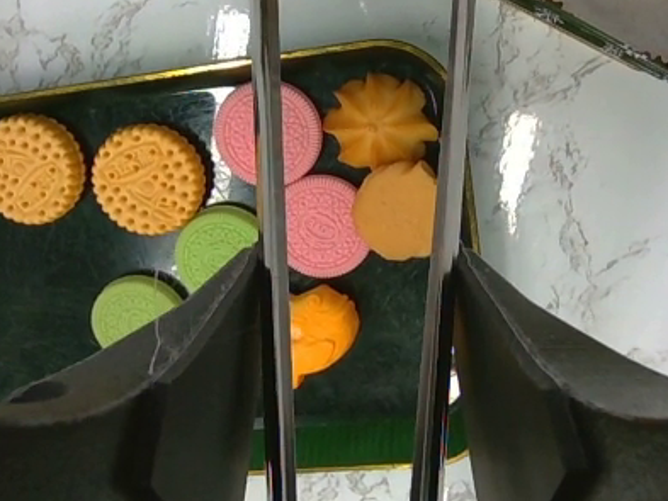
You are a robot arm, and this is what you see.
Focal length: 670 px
Q: Moving the cookies located at (148, 177) horizontally to reach the black tray located at (12, 291): right or left?
A: left
Q: Does the black tray located at (12, 291) need to move down or up in the image so that it reaches the cookies located at (148, 177)?
A: up
Q: Does the gripper overshoot the cookies located at (148, 177) with its fingertips when it advances 5 cm in its pointing direction? Answer yes or no.
A: no
